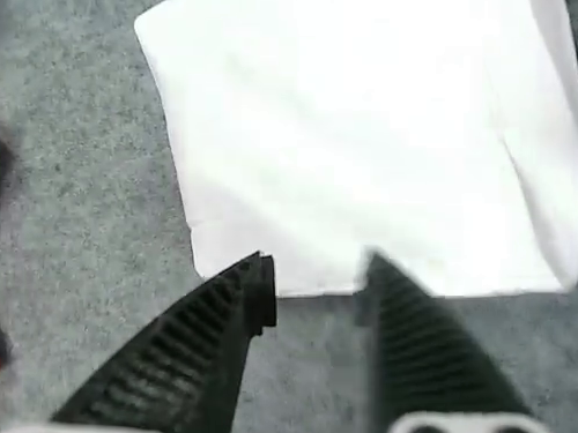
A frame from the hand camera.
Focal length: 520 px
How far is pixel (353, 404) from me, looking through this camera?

about 24.9 cm

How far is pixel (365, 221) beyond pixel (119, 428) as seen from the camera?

about 14.3 cm

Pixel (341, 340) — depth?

about 24.8 cm

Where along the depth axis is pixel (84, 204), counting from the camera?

about 31.3 cm

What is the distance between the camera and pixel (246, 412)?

about 27.5 cm

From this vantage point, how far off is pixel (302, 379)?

about 25.9 cm

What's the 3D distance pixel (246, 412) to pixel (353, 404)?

about 5.9 cm

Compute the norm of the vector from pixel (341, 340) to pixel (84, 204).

about 17.1 cm

